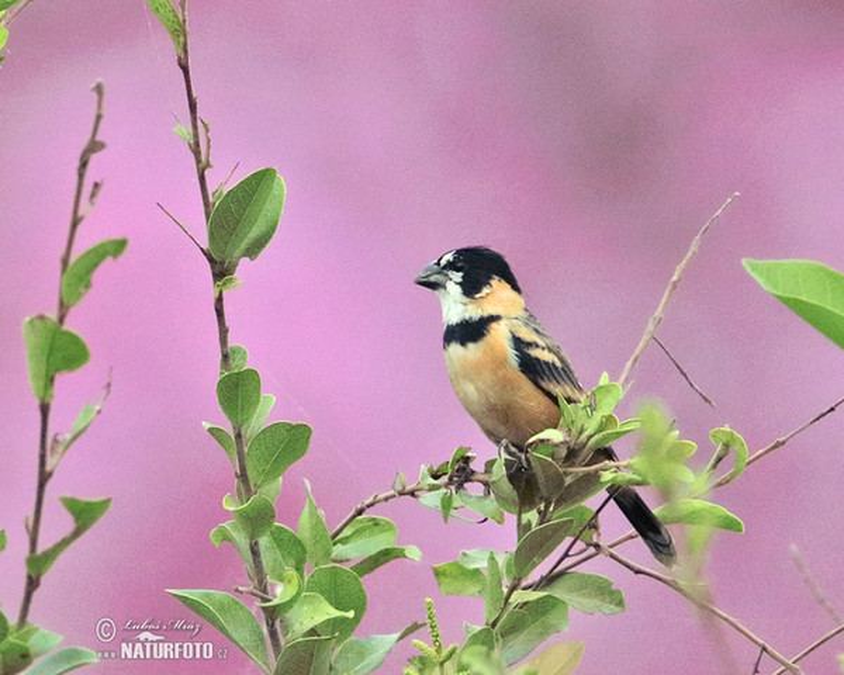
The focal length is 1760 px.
From the camera, how far is the green leaf at pixel column 228, row 620? No need to be exact.
About 56 centimetres.
What depth would a depth sensor at the camera report for the spot at column 543, row 536? No need to be exact.
About 57 centimetres.
what is distance of the green foliage at pixel column 246, row 218 to the camera
No need to be exact.
About 56 centimetres.
The spot at column 321, row 543 and the vertical branch at pixel column 59, row 317: distance? No need to be exact.
About 15 centimetres.
Say how far the green foliage at pixel column 246, row 218 is from the green leaf at pixel column 228, row 620. No need to be exact.
About 13 centimetres.
is the spot at column 839, row 303 more distant from the lens than the spot at column 321, row 543
True or false?
False.
Where along the depth axis is the vertical branch at pixel column 59, row 317, counting from the camera? No need to be exact.
About 49 centimetres.
How far away does the spot at column 825, row 312 sit from the point where this was shot? No need to be exact.
About 51 centimetres.
